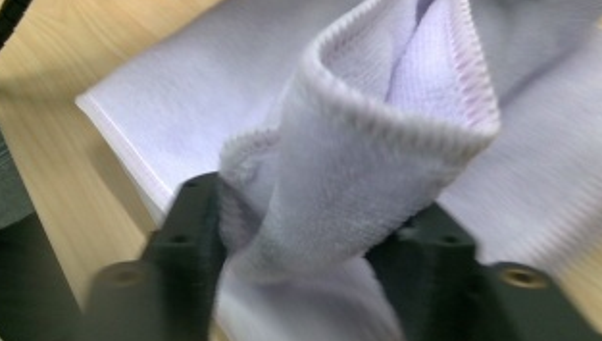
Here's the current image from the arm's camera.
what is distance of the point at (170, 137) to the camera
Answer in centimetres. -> 17.1
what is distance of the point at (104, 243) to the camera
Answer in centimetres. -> 17.0
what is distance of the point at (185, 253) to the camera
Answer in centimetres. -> 6.9
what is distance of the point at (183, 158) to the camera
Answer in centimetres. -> 16.6
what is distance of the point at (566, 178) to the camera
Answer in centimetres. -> 15.8
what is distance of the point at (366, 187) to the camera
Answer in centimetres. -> 7.6
